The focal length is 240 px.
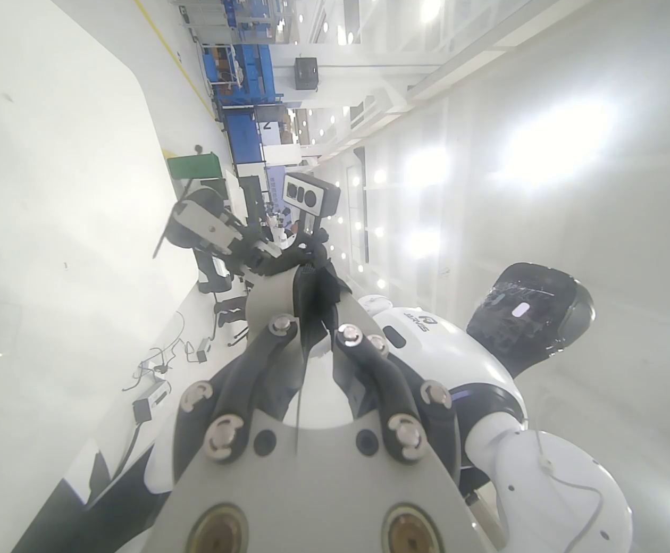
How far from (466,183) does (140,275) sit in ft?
12.209

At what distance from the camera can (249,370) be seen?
0.258 feet

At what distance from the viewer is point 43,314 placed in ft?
0.771

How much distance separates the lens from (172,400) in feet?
4.847

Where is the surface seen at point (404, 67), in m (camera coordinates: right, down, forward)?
(0.973, -2.987, 3.426)

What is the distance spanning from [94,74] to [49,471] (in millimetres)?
540

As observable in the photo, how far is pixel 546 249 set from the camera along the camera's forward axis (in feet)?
9.101

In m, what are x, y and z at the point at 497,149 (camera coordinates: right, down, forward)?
(1.782, -1.401, 2.719)

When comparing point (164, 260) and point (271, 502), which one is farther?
point (164, 260)

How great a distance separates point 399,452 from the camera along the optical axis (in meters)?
0.061

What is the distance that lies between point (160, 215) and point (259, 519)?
0.623 m

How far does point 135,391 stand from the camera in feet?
4.140

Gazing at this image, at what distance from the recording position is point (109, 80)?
0.389 metres

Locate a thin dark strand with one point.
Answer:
[297,427]

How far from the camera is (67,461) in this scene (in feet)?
0.791

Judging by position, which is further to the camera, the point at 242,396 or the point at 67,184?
the point at 67,184

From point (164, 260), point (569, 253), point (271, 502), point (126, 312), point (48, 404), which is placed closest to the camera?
point (271, 502)

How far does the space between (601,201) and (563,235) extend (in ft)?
1.589
